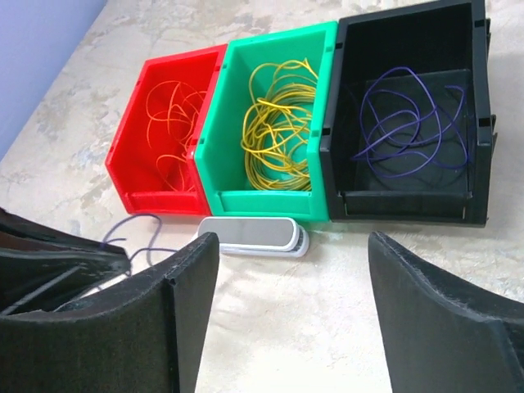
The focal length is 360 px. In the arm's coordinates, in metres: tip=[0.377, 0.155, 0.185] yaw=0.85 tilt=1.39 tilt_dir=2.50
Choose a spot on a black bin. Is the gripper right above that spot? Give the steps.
Black bin: at (428, 37)
Going straight down, the gripper lands at: (376, 310)
Offset right in the picture ≈ 0.082 m
Offset up in the picture ≈ 0.221 m
Picture right, in the arm's axes = (cos(yaw), sin(yaw)) = (cos(0.85), sin(0.85)) = (0.660, 0.751)
Picture up, in the arm's axes = (-sin(yaw), cos(yaw)) = (-0.751, 0.660)
Move = offset right × picture right + offset up × picture up = 0.082 × (0.660, 0.751) + 0.221 × (-0.751, 0.660) = (-0.112, 0.207) m
New position = tip + move = (0.377, 0.155) + (-0.112, 0.207) = (0.265, 0.362) m
Length of the move = √((-0.112)² + 0.207²) = 0.235 m
Lined up (within 0.02 m)? 0.235 ≥ 0.02, so no
